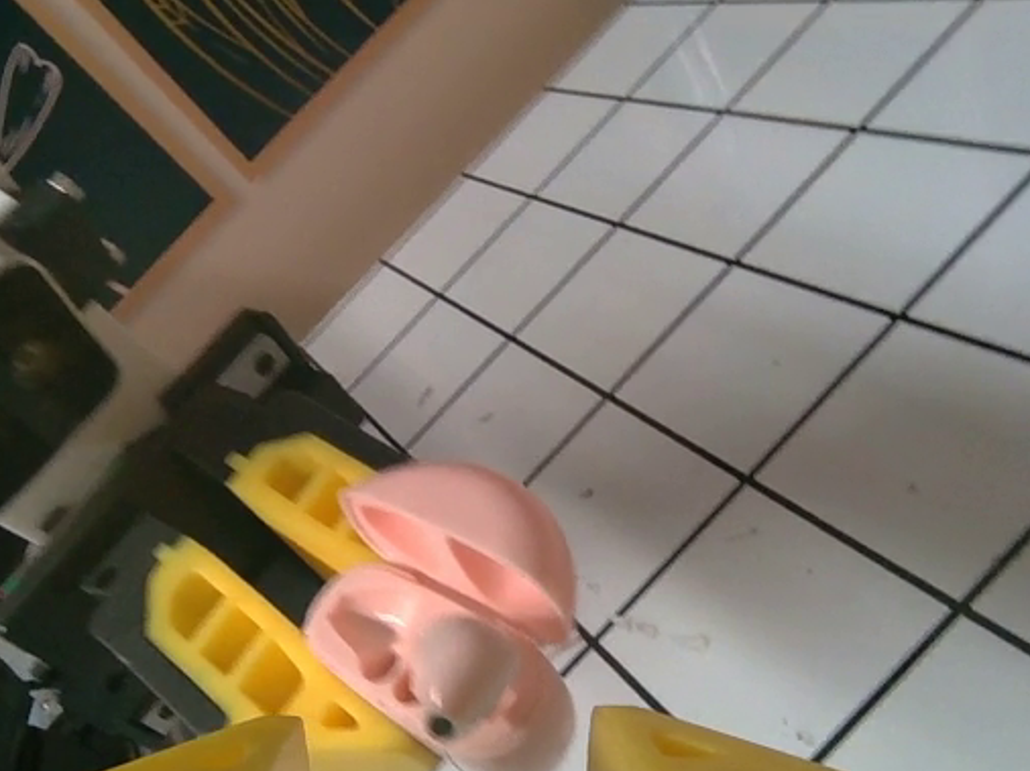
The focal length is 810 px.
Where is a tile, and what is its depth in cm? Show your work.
Pixel: (945, 442)
Edges: (859, 538), (1019, 362)
Apparent span = √((1019 - 859)² + (538 - 362)²) = 238 px
Physical span ≈ 9.5 cm
Depth = focal length × physical span / apparent span = 810 × 9.5 / 238 = 32.3 cm
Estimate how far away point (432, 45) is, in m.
0.695
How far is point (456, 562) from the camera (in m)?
0.128
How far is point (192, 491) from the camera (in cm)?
18.3
